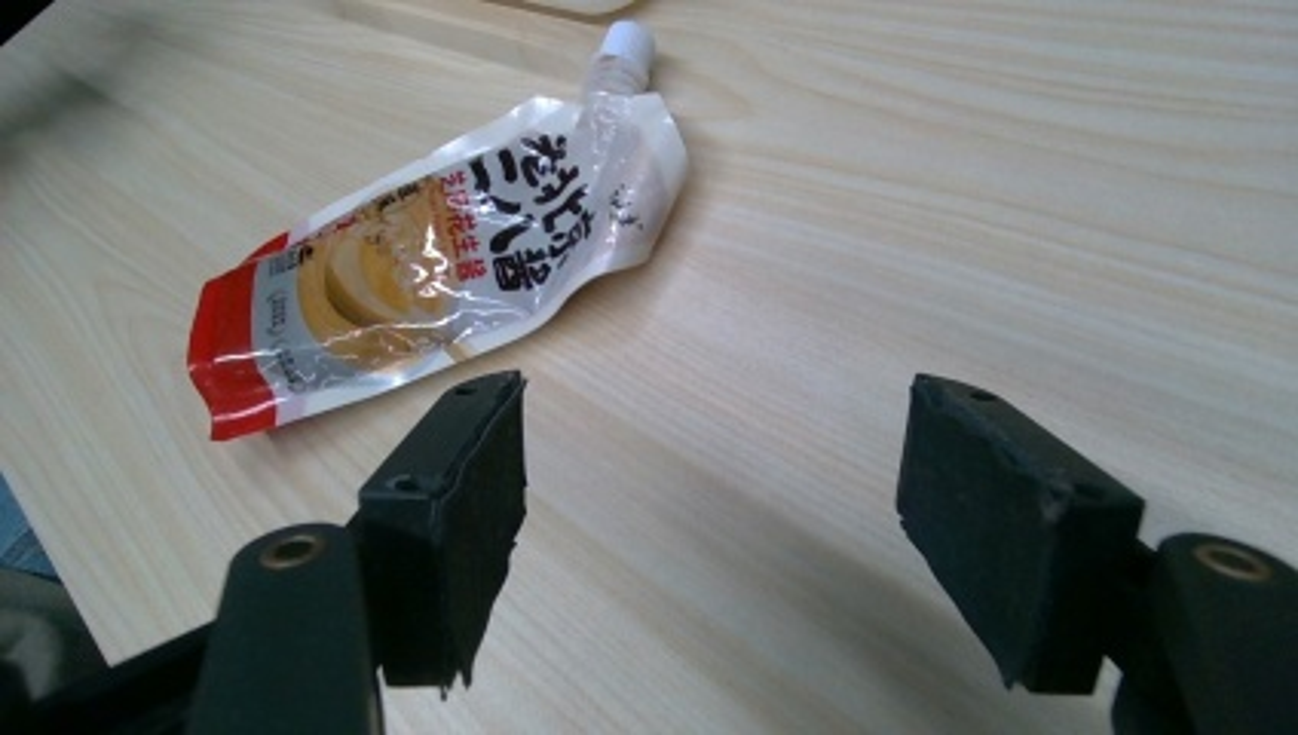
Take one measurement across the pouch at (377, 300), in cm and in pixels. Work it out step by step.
Actual size ≈ 16.0 cm
Opposite edges: (209, 407), (672, 115)
Apparent size = √((672 − 209)² + (407 − 115)²) = 547 px
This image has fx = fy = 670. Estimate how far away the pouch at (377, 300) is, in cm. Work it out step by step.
Distance from the camera = focal length × actual size / apparent size = 670 × 16.0 / 547 = 19.6 cm
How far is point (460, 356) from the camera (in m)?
0.19
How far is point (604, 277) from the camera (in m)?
0.19
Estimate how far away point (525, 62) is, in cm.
25.8
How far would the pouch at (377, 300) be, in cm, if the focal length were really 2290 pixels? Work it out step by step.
Distance from the camera = focal length × actual size / apparent size = 2290 × 16.0 / 547 = 67.0 cm
